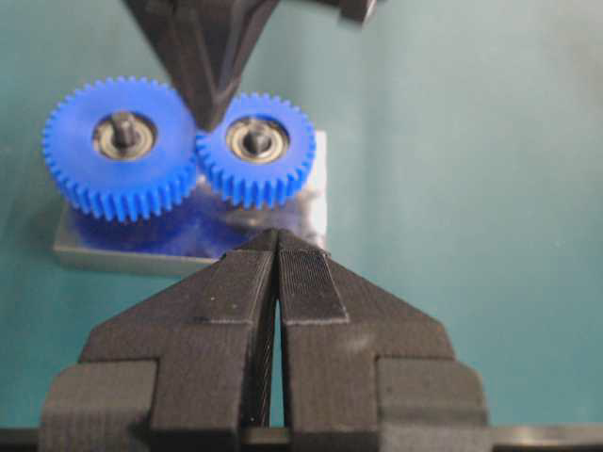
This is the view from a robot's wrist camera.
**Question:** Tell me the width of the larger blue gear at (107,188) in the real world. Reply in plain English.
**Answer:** roughly 0.075 meters

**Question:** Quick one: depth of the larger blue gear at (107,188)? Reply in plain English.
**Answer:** Approximately 0.291 meters.

